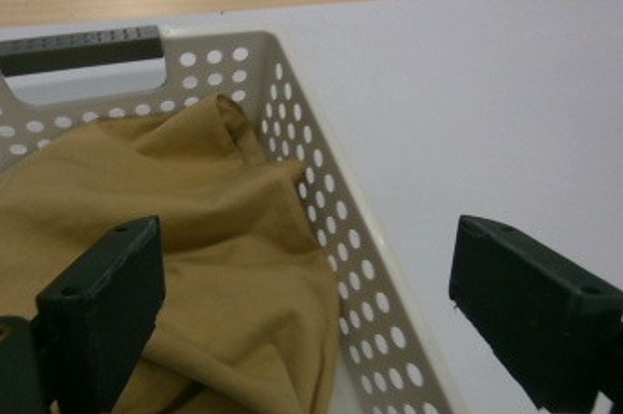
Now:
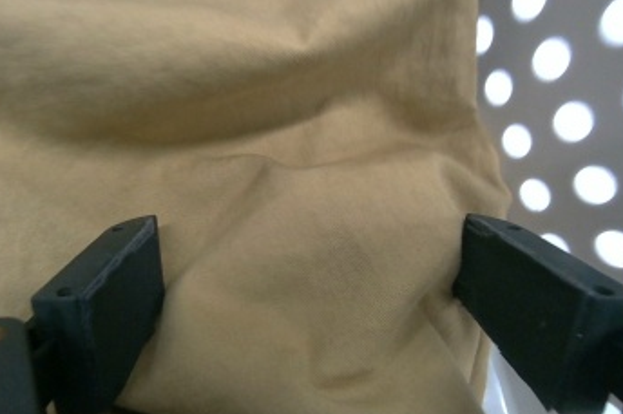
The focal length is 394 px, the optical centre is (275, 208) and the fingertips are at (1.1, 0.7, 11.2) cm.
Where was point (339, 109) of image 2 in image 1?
[239, 238]
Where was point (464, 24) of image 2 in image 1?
[292, 199]
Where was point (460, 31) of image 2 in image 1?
[291, 202]
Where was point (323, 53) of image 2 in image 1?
[222, 211]
